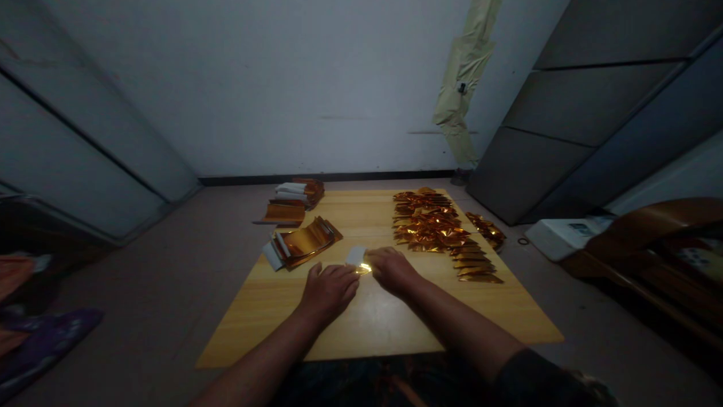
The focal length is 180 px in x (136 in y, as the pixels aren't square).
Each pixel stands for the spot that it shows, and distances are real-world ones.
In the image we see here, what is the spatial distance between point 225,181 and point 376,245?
189.1 centimetres

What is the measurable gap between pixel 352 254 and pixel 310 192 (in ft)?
1.057

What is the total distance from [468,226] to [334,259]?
1.328ft

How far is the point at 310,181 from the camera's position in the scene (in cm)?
64.6

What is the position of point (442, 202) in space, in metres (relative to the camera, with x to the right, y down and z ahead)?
(0.292, -0.005, 0.624)

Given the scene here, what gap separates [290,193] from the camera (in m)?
0.594

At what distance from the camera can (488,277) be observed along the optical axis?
0.386 metres

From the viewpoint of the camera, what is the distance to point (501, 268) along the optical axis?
0.401m

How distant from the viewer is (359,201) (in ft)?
2.201

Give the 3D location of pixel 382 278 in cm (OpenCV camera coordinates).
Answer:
(4.4, 20.4, 37.2)

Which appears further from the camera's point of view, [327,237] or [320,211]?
[320,211]

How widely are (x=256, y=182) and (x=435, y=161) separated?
1.816 metres

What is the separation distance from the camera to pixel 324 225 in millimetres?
508

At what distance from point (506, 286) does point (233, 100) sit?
1932 mm

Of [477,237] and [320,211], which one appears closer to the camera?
[477,237]

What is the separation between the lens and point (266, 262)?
0.462 meters

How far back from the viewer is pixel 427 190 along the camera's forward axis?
27.37 inches

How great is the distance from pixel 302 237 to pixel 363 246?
0.165m

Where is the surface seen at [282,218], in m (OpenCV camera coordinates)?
(-0.249, 0.064, 0.596)

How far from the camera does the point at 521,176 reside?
1051 mm
